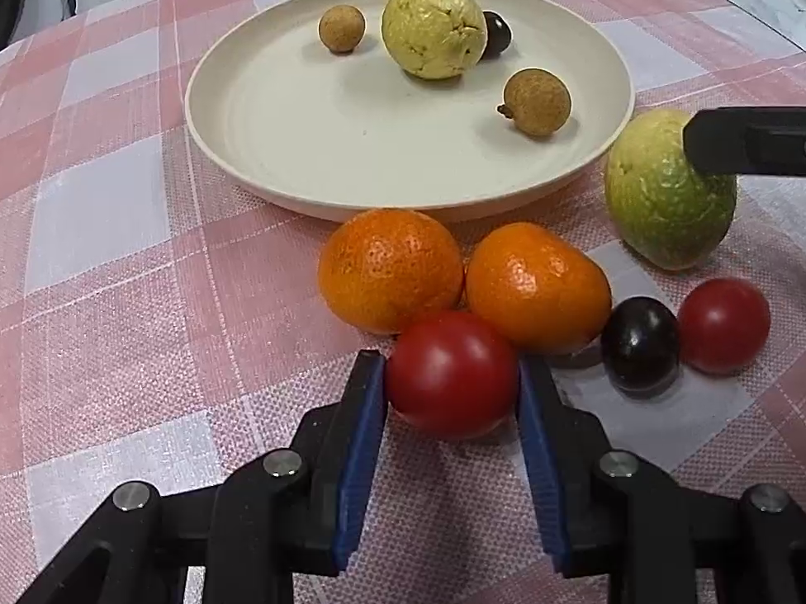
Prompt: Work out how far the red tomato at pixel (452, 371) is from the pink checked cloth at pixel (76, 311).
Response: They're about 5.6 in apart.

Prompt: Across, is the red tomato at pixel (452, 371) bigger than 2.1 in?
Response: No

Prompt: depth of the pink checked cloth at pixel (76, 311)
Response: Maybe 5.8 in.

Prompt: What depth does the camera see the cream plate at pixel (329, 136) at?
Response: 8.1 in or so.

